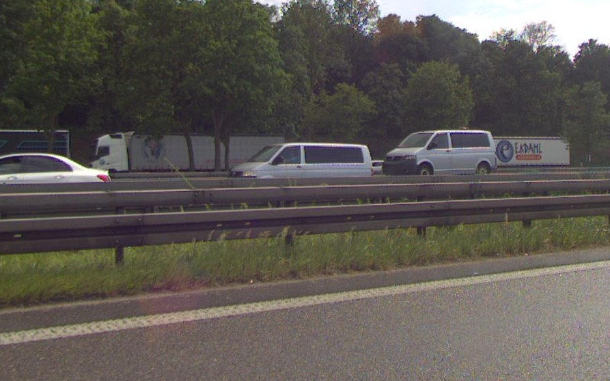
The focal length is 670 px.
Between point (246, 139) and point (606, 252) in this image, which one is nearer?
point (606, 252)

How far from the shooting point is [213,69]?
3754cm

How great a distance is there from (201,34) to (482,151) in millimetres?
20190

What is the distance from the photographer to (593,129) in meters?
55.4

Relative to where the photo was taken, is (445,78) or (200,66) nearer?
(200,66)

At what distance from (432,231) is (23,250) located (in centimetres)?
490

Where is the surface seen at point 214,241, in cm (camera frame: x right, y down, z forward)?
(-95, 51, 718)

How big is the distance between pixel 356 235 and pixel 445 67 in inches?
1662

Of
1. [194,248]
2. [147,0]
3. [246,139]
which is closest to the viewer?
[194,248]

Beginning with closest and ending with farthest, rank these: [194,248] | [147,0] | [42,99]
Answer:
[194,248] < [42,99] < [147,0]

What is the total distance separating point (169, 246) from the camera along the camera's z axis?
8.29 metres

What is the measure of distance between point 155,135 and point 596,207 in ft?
121

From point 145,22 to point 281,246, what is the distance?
35.6 meters

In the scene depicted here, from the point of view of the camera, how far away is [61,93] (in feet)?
121

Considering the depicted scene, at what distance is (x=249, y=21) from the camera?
128ft

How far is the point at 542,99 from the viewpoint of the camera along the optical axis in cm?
7462

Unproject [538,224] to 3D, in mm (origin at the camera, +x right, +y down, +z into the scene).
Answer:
(3239, 448, 9332)

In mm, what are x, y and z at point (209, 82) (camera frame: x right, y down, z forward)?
(-5458, -5948, 38166)

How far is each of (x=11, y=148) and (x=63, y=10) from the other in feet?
57.2

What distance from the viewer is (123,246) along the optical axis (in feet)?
27.2

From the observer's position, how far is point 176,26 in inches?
1544

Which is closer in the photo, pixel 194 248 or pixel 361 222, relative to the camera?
pixel 194 248

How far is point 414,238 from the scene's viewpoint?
8.27 m
